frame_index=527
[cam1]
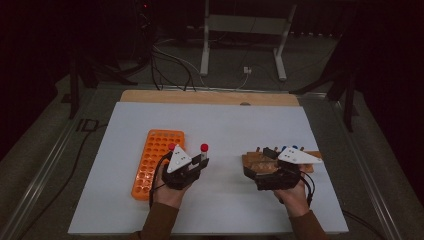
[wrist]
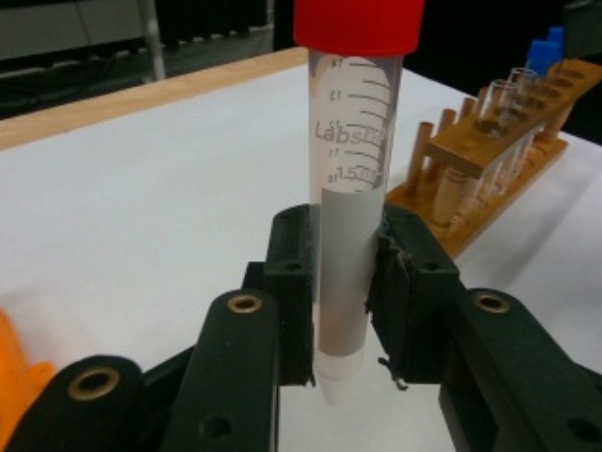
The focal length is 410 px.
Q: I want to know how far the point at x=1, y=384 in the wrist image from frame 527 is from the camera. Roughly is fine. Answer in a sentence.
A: The camera is separated from the point at x=1, y=384 in the wrist image from frame 527 by 15 centimeters.
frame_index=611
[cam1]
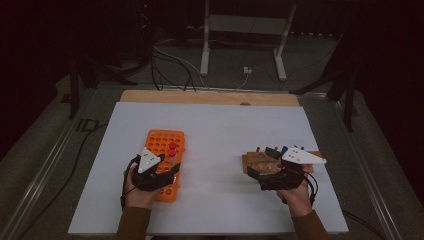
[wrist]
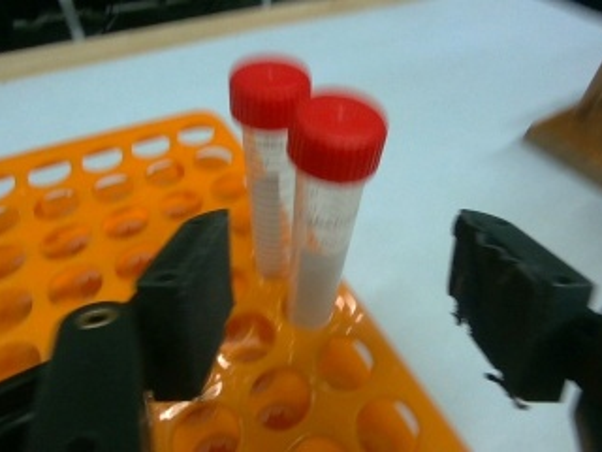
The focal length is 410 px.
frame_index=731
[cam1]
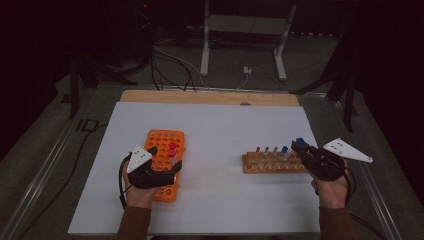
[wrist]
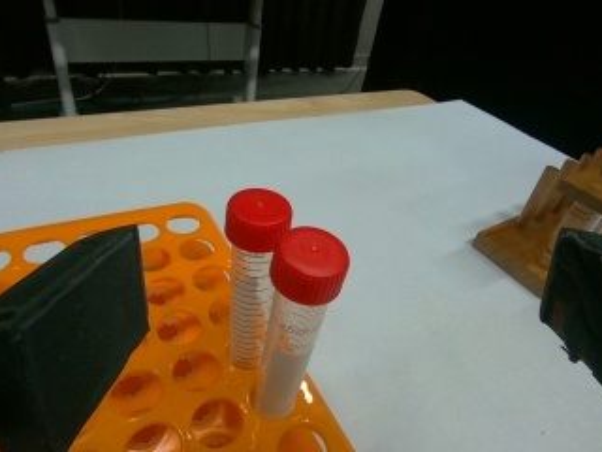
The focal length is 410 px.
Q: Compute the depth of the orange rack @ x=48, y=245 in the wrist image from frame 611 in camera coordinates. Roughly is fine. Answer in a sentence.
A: From where the picture was taken, the orange rack @ x=48, y=245 in the wrist image from frame 611 is about 16 centimeters away.
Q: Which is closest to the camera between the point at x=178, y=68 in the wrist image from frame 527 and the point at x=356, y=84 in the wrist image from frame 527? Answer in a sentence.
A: From the camera's viewpoint, the closer of the point at x=178, y=68 in the wrist image from frame 527 and the point at x=356, y=84 in the wrist image from frame 527 is the point at x=356, y=84 in the wrist image from frame 527.
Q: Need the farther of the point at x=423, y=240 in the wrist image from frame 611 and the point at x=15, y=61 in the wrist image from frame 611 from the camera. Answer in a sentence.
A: Checking the point at x=423, y=240 in the wrist image from frame 611 against the point at x=15, y=61 in the wrist image from frame 611, the farther from the camera turns out to be the point at x=15, y=61 in the wrist image from frame 611.
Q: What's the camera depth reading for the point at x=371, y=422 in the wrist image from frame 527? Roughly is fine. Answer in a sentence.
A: The point at x=371, y=422 in the wrist image from frame 527 appears at a camera distance of 19 centimeters.
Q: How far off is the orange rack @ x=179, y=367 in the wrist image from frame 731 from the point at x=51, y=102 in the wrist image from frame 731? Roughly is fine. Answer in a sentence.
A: The straight-line distance between the point at x=51, y=102 in the wrist image from frame 731 and the orange rack @ x=179, y=367 in the wrist image from frame 731 is 194 centimeters.
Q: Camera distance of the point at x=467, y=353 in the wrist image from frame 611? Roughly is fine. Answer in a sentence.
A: The point at x=467, y=353 in the wrist image from frame 611 lies at roughly 18 centimeters from the camera.
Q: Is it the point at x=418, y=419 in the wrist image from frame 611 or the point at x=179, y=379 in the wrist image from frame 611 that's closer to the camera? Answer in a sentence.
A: When the point at x=418, y=419 in the wrist image from frame 611 and the point at x=179, y=379 in the wrist image from frame 611 are compared by distance to the camera, the closer is the point at x=179, y=379 in the wrist image from frame 611.
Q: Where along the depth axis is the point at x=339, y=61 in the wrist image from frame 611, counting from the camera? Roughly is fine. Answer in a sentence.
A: The point at x=339, y=61 in the wrist image from frame 611 appears at a camera distance of 37 centimeters.
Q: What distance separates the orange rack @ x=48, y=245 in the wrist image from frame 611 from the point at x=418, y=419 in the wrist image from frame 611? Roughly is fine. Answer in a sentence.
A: The point at x=418, y=419 in the wrist image from frame 611 lies at a distance from the orange rack @ x=48, y=245 in the wrist image from frame 611 of about 15 centimeters.
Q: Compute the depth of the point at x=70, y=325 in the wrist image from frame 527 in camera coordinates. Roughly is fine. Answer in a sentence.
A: The camera is separated from the point at x=70, y=325 in the wrist image from frame 527 by 22 centimeters.
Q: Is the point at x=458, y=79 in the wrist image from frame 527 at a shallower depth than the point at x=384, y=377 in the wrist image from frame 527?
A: No
